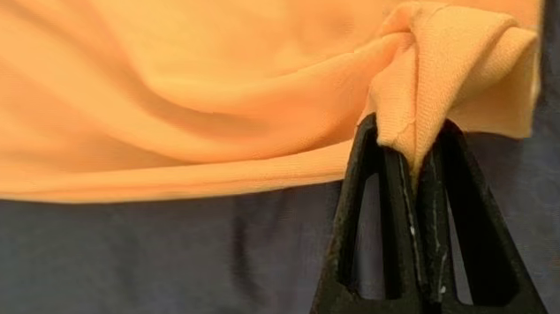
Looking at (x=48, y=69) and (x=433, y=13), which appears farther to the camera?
(x=48, y=69)

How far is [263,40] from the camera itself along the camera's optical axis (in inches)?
7.34

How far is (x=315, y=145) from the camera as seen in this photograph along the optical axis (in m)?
0.167

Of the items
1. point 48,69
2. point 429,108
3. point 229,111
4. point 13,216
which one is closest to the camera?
point 429,108

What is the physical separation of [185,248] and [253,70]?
78 millimetres

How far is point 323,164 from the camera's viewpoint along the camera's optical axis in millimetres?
161

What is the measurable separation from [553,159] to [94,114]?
0.156 m

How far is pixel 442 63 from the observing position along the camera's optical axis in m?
0.115

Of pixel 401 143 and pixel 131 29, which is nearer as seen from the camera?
pixel 401 143

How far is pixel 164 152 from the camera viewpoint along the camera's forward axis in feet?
0.652

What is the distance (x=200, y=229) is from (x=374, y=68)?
0.108 meters

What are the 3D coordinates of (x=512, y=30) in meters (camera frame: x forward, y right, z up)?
(0.117, 0.050, 0.027)

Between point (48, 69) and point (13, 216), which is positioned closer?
point (48, 69)

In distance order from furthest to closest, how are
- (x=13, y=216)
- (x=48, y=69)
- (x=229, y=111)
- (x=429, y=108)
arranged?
(x=13, y=216)
(x=48, y=69)
(x=229, y=111)
(x=429, y=108)

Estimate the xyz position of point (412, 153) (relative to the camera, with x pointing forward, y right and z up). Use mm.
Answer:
(114, 27, 1)

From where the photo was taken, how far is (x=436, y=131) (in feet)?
0.372

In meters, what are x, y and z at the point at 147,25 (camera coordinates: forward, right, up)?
(0.208, -0.046, 0.047)

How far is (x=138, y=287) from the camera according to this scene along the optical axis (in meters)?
0.244

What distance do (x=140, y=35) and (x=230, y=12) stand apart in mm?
35

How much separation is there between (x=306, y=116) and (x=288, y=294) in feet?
0.231

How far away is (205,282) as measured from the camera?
221 mm

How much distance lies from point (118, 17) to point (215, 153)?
66mm

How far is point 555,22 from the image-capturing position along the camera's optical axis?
5.51 inches
